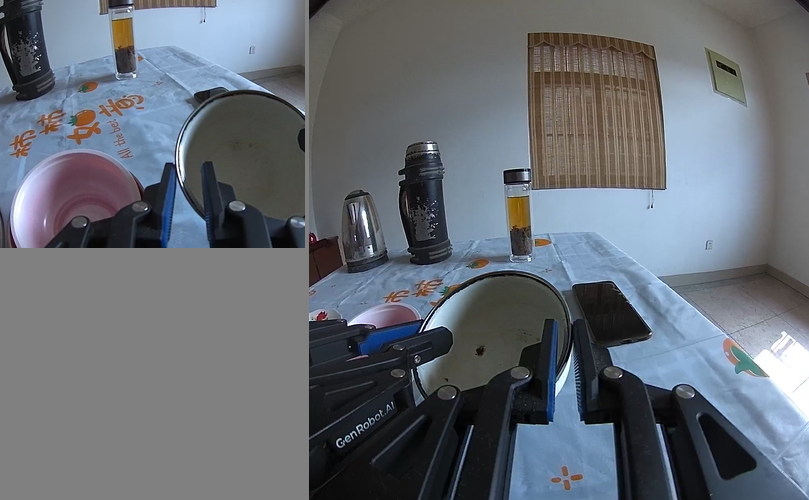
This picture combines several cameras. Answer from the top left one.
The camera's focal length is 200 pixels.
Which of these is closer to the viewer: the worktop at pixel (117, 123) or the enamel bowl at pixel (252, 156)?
Of the worktop at pixel (117, 123) and the enamel bowl at pixel (252, 156), the camera is closer to the enamel bowl.
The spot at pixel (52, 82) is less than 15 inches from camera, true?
no
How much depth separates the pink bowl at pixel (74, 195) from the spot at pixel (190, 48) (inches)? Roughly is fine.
Relative to the camera, the spot at pixel (190, 48) is deeper than the pink bowl at pixel (74, 195) by 69 inches.
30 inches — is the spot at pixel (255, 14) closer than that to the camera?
no
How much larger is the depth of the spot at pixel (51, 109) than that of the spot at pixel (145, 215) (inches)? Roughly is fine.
The difference in camera distance, the spot at pixel (51, 109) minus the spot at pixel (145, 215), is 13 inches.
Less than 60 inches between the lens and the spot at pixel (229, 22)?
no
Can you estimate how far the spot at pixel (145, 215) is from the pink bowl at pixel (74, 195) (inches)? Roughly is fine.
The pink bowl at pixel (74, 195) and the spot at pixel (145, 215) are 5 inches apart.
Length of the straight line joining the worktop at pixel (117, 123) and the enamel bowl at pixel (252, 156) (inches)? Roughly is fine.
The distance from the worktop at pixel (117, 123) to the enamel bowl at pixel (252, 156) is 9 inches.
